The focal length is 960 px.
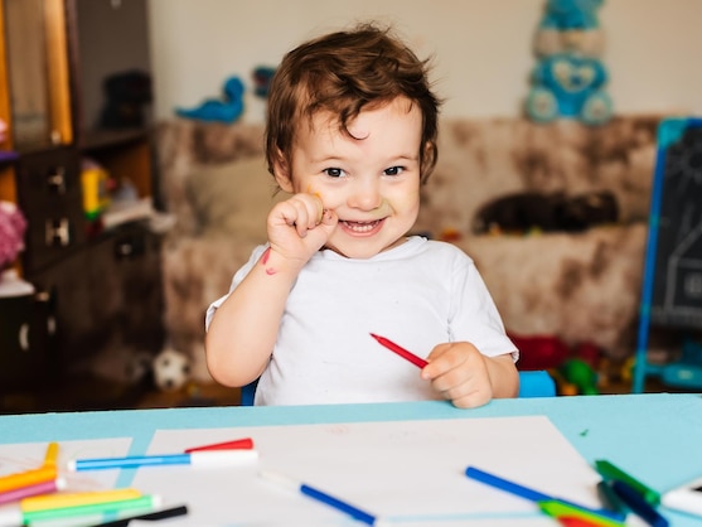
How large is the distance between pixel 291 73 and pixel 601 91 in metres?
2.62

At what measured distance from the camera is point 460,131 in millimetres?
3501

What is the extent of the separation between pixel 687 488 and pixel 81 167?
6.83ft

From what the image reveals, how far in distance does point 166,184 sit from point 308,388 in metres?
2.44

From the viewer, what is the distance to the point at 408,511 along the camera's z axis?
24.0 inches

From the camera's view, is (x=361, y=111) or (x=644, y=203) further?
(x=644, y=203)

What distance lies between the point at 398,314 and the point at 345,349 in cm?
8

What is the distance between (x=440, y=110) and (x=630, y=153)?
93.3 inches

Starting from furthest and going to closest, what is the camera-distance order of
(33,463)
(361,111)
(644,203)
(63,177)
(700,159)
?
1. (644,203)
2. (700,159)
3. (63,177)
4. (361,111)
5. (33,463)

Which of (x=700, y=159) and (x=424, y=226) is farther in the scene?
(x=424, y=226)

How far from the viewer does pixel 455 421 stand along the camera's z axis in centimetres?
79

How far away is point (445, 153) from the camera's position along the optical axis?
3513 mm

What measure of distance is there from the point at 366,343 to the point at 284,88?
1.02 ft

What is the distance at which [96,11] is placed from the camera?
260 centimetres

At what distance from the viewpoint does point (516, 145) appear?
11.5ft

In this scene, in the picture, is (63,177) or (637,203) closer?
(63,177)

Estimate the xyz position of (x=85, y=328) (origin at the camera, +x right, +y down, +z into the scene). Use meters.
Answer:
(-0.66, 0.16, 2.40)

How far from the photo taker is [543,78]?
346cm

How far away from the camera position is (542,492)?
64 centimetres

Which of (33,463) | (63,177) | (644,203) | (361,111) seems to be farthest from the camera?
(644,203)

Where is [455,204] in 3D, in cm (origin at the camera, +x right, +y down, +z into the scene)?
(38, -21, 351)

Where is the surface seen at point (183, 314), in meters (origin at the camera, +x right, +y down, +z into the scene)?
(-0.54, 0.17, 3.13)

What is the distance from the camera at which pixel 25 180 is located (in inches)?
81.7
